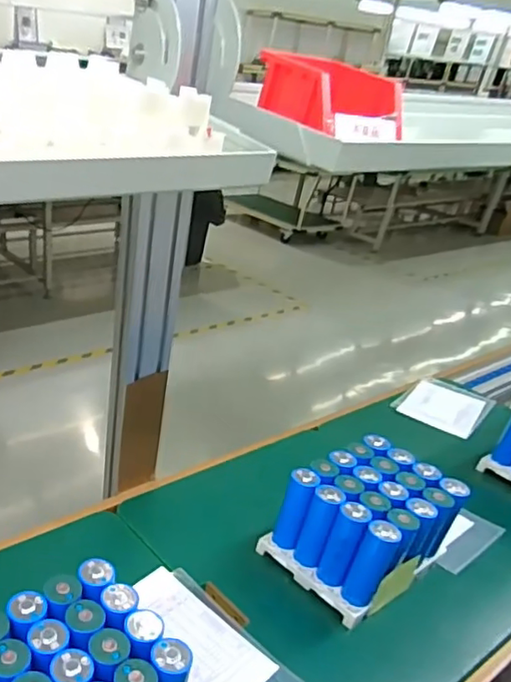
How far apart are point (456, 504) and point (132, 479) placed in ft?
1.565

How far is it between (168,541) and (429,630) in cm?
39.7

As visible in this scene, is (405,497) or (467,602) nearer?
(405,497)

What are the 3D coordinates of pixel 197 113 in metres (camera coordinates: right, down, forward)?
(-0.055, -0.168, 0.498)

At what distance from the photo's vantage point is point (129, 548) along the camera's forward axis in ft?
2.600

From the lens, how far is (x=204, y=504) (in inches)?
36.33

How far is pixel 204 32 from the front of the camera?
0.717 metres

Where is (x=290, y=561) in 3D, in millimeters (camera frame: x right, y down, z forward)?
(46, 331, 818)

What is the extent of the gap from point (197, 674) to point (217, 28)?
29.39 inches

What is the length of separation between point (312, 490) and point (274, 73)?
49.9 cm

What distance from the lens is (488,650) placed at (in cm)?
80.3

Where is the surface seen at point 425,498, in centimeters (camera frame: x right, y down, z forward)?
(22.0, 22.8, 82.1)

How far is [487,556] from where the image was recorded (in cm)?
100.2

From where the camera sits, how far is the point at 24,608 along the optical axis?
49.2 centimetres

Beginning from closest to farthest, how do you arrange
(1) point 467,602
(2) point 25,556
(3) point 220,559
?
(2) point 25,556 → (3) point 220,559 → (1) point 467,602

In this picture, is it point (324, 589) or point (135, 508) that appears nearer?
point (324, 589)

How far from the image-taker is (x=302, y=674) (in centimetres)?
66.5

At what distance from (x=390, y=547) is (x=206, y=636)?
0.842ft

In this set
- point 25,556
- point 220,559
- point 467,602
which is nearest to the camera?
point 25,556

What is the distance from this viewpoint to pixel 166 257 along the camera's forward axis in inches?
31.43

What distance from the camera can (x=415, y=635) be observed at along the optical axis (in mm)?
810

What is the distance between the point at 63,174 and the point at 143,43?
27.3 centimetres
